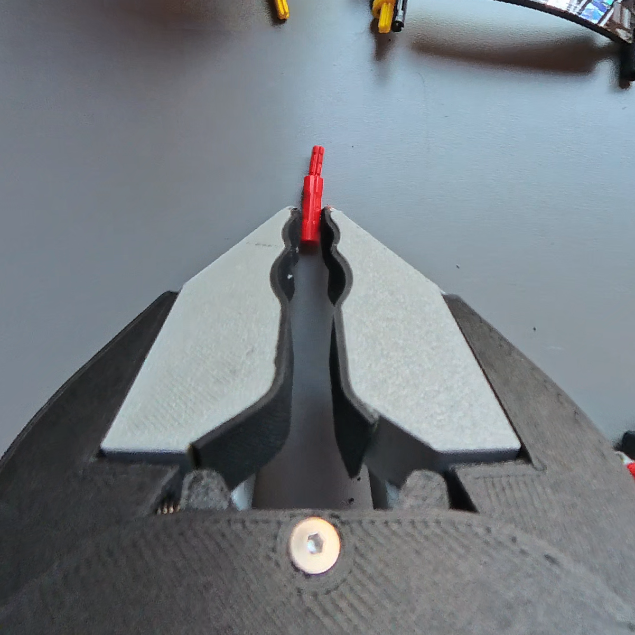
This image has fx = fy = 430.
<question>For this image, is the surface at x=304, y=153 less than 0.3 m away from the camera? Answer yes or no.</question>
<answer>yes</answer>
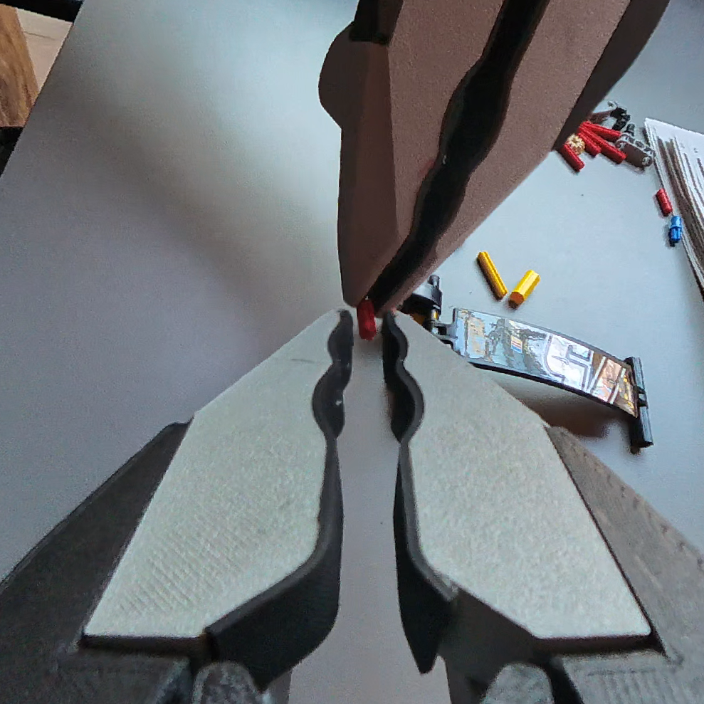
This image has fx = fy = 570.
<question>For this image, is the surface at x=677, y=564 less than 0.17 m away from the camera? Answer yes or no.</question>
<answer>yes</answer>
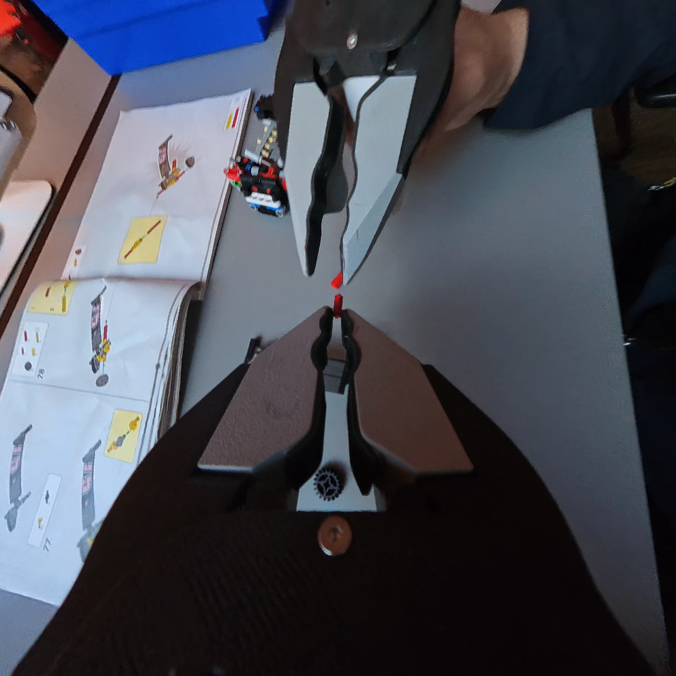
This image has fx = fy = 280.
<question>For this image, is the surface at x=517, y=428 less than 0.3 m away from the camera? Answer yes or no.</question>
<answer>yes</answer>
